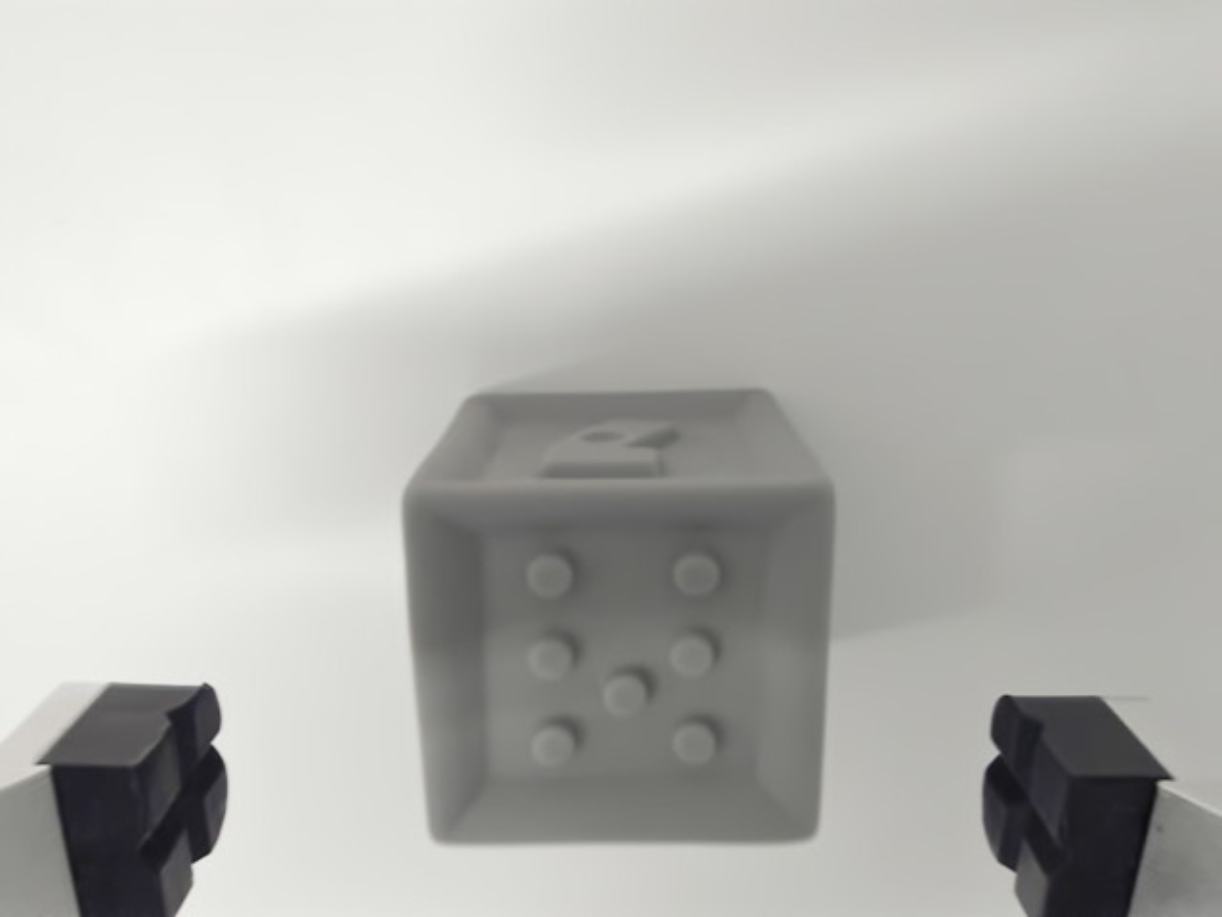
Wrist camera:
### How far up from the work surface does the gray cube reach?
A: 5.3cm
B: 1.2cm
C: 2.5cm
A

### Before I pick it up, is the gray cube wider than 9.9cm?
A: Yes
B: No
B

